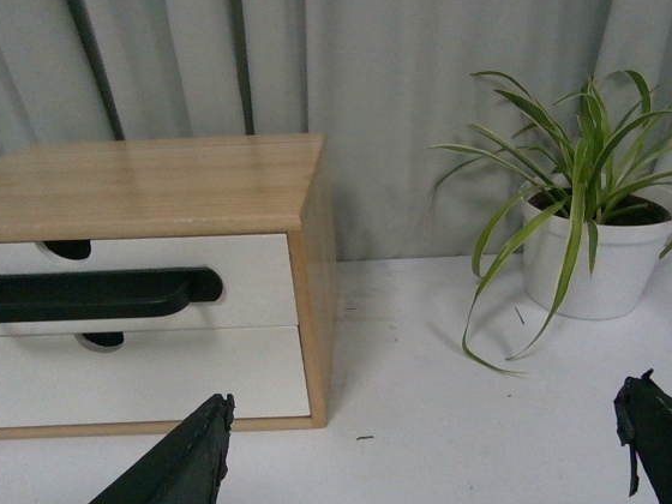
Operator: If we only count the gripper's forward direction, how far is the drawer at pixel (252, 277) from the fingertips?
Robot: Something like 23.0 cm.
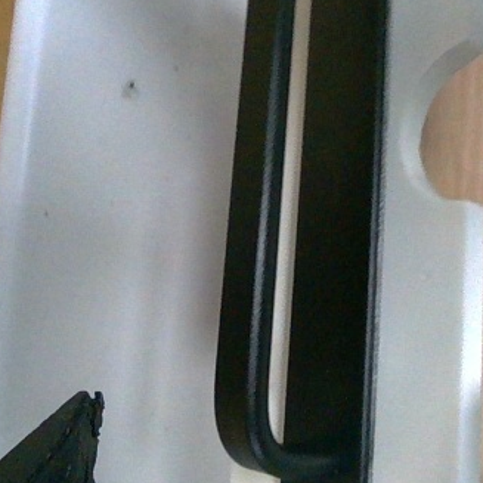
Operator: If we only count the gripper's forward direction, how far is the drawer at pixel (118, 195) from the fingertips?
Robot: Something like 20.0 cm.
